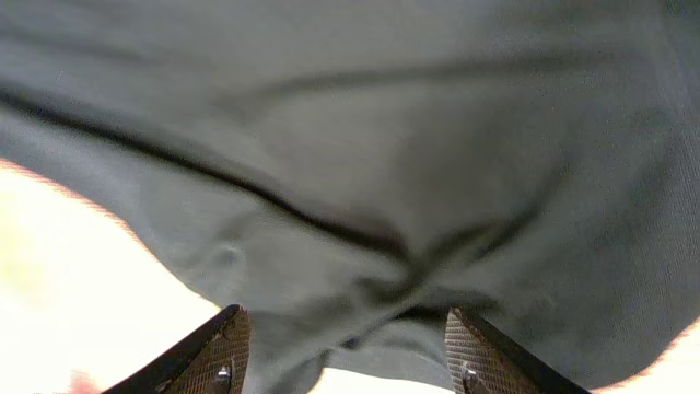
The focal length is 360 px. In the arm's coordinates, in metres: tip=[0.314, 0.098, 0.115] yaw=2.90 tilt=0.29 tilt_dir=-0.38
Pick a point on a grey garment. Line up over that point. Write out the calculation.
Grey garment: at (375, 162)
Where the gripper would land: (409, 177)
Error right in the image ≈ -0.021 m
Error up in the image ≈ 0.007 m
Image right, in the arm's axes = (cos(yaw), sin(yaw)) = (cos(2.90), sin(2.90)) = (-0.971, 0.239)
Image up, in the arm's axes = (-sin(yaw), cos(yaw)) = (-0.239, -0.971)
Move = error right × image right + error up × image up = -0.021 × (-0.971, 0.239) + 0.007 × (-0.239, -0.971) = (0.019, -0.012) m
Goal = tip + move = (0.314, 0.098) + (0.019, -0.012) = (0.333, 0.086) m
Distance to move = √(0.019² + (-0.012)²) = 0.022 m
Lined up before the move (within 0.02 m)? 0.022 ≥ 0.02, so no
